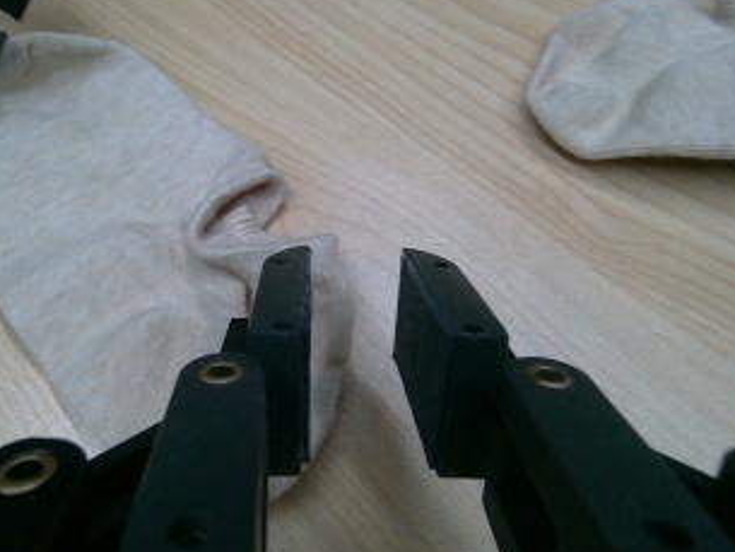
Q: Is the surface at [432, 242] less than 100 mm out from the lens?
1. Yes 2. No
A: 2
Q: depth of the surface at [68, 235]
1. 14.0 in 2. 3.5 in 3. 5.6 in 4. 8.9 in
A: 3
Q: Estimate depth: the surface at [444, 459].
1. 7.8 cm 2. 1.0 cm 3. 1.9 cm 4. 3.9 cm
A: 1
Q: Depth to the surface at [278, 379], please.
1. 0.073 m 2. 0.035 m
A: 1
